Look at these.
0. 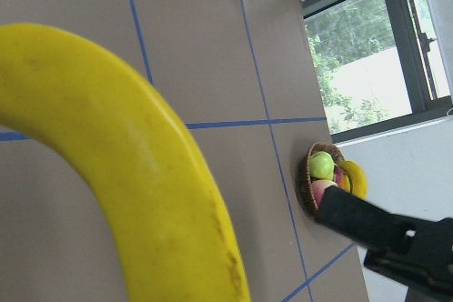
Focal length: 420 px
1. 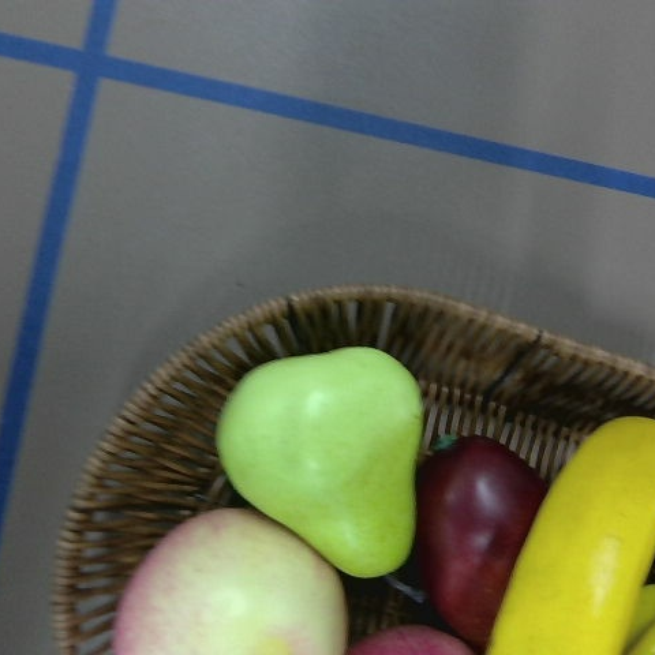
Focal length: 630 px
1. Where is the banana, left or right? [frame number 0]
left
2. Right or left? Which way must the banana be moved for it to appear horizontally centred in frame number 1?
left
